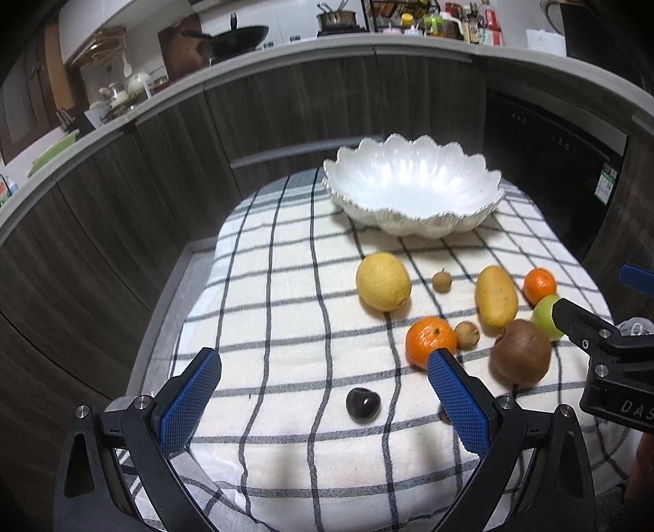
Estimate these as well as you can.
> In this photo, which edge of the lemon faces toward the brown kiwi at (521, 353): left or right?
Right
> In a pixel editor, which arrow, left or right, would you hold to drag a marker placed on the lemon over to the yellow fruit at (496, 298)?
Right
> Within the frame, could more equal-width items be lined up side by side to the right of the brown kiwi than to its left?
No
